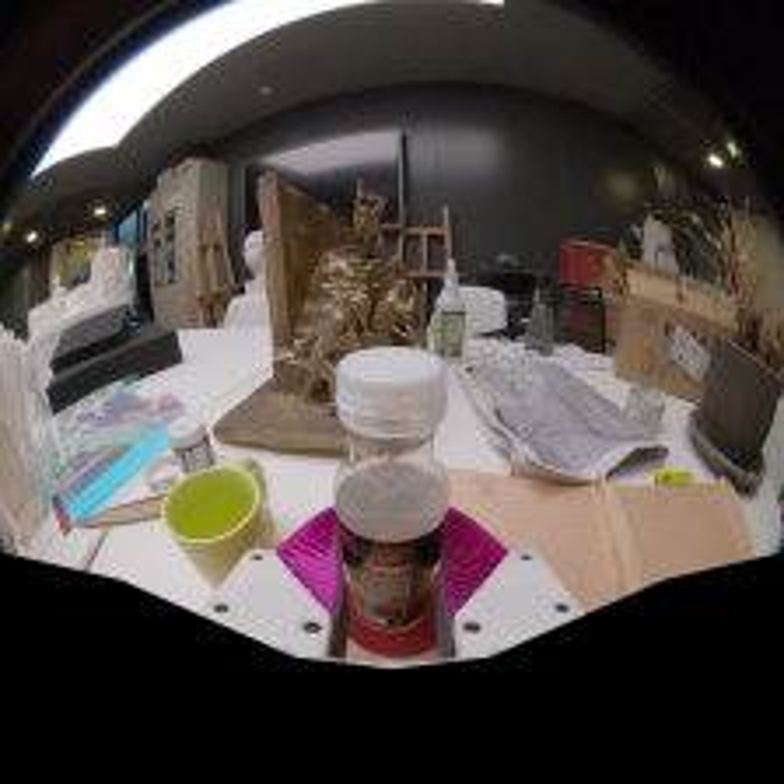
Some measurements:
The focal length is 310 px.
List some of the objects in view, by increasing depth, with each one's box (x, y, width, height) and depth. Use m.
- yellow mug: [161, 458, 115, 130]; 0.209 m
- small glass jar: [168, 413, 46, 59]; 0.311 m
- small glass jar: [626, 385, 39, 49]; 0.368 m
- bronze sculpture: [273, 182, 147, 228]; 0.379 m
- small white bottle: [434, 259, 32, 98]; 0.625 m
- white bust: [242, 231, 24, 63]; 2.068 m

